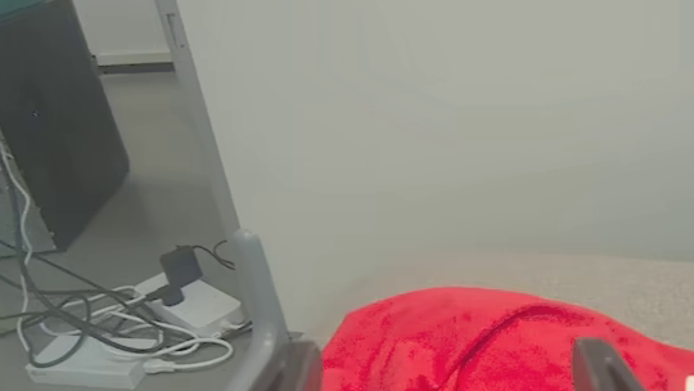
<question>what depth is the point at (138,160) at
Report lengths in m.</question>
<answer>2.068 m</answer>
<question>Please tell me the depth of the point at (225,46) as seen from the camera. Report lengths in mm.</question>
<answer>747 mm</answer>
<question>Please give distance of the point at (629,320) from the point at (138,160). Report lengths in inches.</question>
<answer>74.6 in</answer>
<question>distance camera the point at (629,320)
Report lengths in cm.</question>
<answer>35.0 cm</answer>
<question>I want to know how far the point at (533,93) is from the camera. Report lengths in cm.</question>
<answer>64.3 cm</answer>
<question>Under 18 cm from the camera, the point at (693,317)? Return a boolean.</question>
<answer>false</answer>
